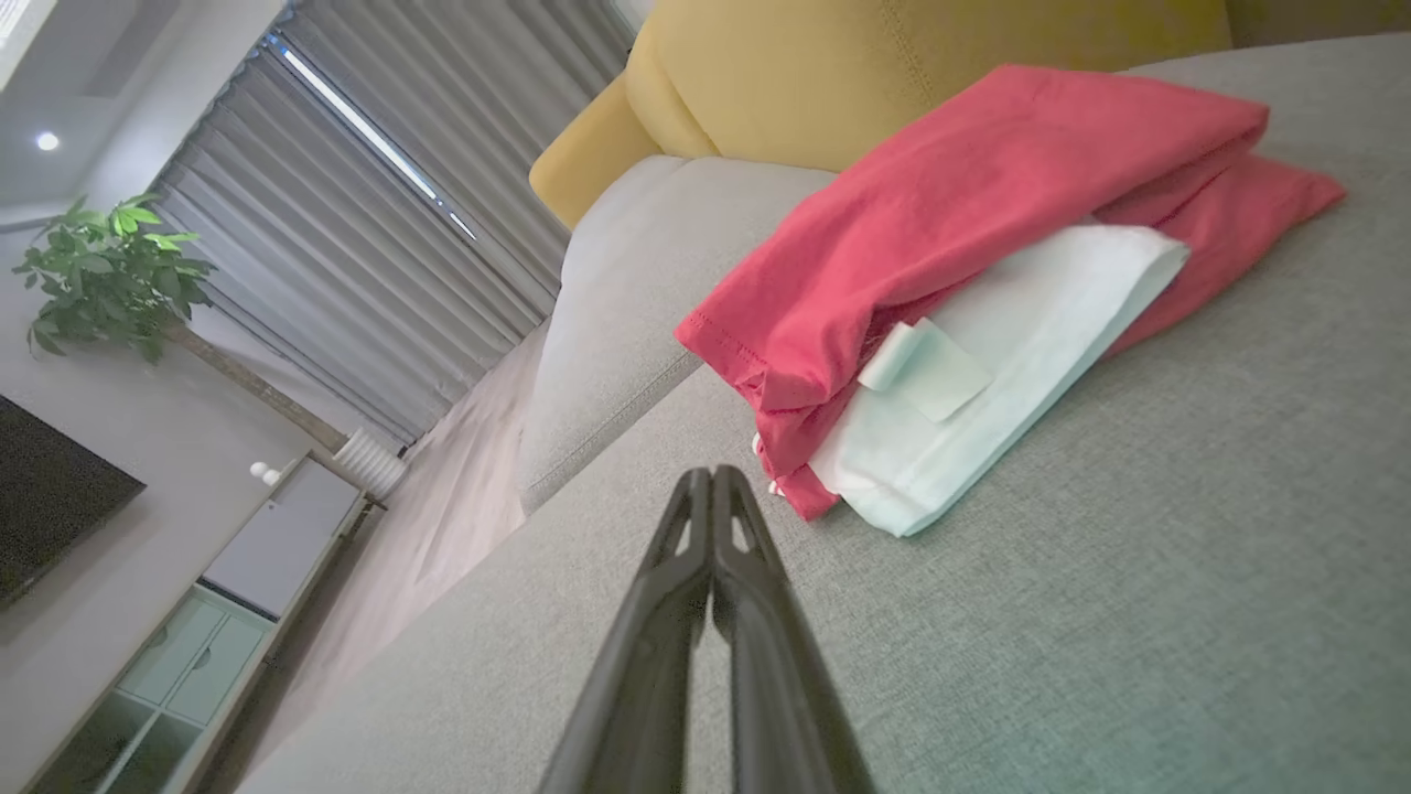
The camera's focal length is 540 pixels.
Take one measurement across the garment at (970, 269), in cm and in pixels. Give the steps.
Real size ≈ 19.0 cm
Endpoints: (755, 409), (1237, 98)
Size in the image = sqrt((1237 - 755)^2 + (409 - 98)^2) = 574 px
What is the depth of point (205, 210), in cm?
306.0
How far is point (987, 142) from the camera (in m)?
0.212
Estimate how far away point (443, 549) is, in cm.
180.7
